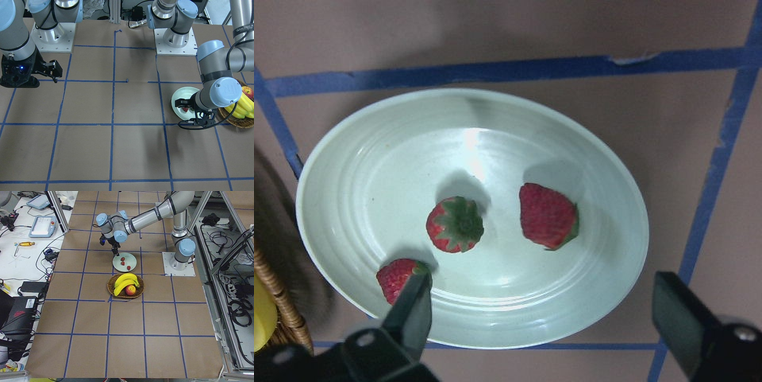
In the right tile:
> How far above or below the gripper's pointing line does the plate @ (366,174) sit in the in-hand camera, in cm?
3.7 cm up
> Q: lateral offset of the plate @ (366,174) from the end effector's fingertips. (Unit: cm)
9.4 cm to the left
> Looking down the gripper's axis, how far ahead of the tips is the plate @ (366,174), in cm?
roughly 5.1 cm
